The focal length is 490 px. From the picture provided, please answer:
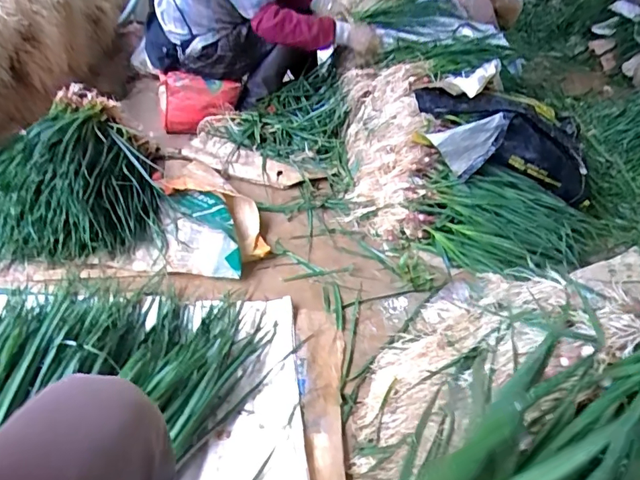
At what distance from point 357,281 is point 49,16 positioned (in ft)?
6.735

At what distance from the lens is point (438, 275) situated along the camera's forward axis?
1177 millimetres

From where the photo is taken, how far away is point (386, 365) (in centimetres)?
90.8

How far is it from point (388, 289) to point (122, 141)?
2.598 ft

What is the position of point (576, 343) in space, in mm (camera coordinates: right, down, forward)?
(243, 98, 462)

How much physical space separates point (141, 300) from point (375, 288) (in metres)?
0.529

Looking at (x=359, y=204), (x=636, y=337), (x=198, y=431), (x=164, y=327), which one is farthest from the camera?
(x=359, y=204)

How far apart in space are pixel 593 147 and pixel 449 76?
83.8cm

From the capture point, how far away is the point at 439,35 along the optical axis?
142.1 cm

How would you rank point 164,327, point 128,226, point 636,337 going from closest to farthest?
point 636,337 → point 164,327 → point 128,226

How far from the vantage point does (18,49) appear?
1.477 meters

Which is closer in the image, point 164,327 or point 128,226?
point 164,327

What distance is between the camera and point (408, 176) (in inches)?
49.56

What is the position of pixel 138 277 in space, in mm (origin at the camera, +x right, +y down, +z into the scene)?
(-405, 85, 1091)

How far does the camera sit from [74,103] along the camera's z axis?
1.399 metres

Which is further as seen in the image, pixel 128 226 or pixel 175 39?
pixel 175 39

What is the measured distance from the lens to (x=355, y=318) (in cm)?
112.1

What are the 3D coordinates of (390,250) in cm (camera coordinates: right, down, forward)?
(18.1, 2.7, 126.2)

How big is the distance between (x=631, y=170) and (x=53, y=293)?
177.0 centimetres

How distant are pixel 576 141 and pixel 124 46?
161.1 cm

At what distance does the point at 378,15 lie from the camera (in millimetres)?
1498

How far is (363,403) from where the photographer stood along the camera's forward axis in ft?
2.869
